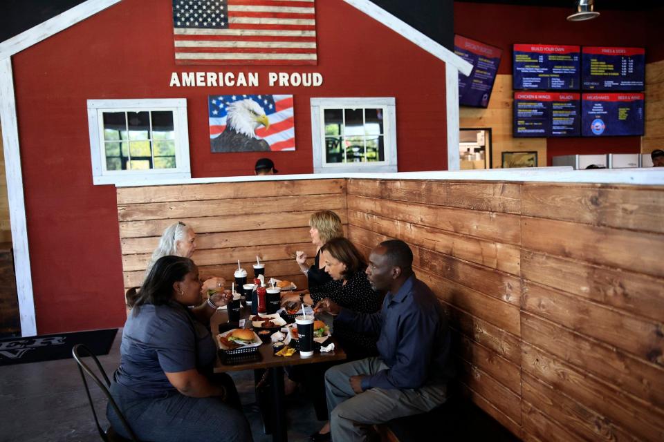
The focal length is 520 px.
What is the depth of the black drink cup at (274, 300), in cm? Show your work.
Edge pixels: (273, 287), (273, 313)
Actual size ≈ 18.3 cm
Apparent size = 313 − 287 = 26 px
Depth = focal length × actual size / apparent size = 520 × 18.3 / 26 = 366.0 cm
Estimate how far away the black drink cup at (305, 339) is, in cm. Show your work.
Edge pixels: (304, 315), (304, 358)
Actual size ≈ 22.7 cm
Apparent size = 358 − 315 = 43 px
Depth = focal length × actual size / apparent size = 520 × 22.7 / 43 = 274.5 cm
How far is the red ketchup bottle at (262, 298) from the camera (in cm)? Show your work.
Edge pixels: (261, 285), (261, 313)
Actual size ≈ 19.1 cm
Apparent size = 313 − 285 = 28 px
Depth = focal length × actual size / apparent size = 520 × 19.1 / 28 = 354.7 cm
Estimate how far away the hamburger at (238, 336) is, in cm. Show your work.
Edge pixels: (226, 335), (255, 337)
Actual size ≈ 16.2 cm
Apparent size = √((255 − 226)² + (337 − 335)²) = 29 px
Depth = focal length × actual size / apparent size = 520 × 16.2 / 29 = 290.5 cm
